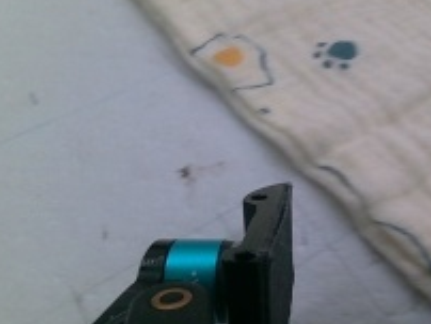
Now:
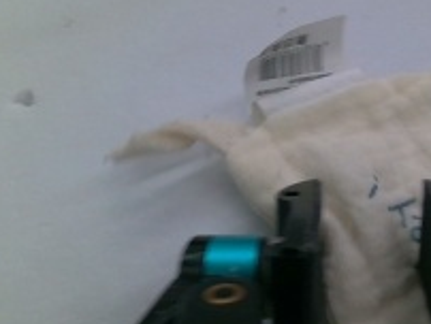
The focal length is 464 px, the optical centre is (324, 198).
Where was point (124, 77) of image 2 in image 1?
out of view
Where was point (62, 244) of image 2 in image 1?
out of view
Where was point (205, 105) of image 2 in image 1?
out of view
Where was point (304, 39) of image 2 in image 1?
out of view
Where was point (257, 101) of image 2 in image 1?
out of view
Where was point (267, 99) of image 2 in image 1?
out of view
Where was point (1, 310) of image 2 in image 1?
out of view
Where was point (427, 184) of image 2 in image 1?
on the gripper
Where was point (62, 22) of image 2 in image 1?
out of view
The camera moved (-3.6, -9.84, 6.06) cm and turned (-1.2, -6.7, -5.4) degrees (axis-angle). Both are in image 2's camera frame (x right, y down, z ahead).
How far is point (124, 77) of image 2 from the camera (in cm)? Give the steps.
In image 1: out of view, so can't triangulate
Depth by eye ≈ 14.0 cm
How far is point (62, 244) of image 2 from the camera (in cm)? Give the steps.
In image 1: out of view, so can't triangulate
Depth by eye ≈ 11.2 cm
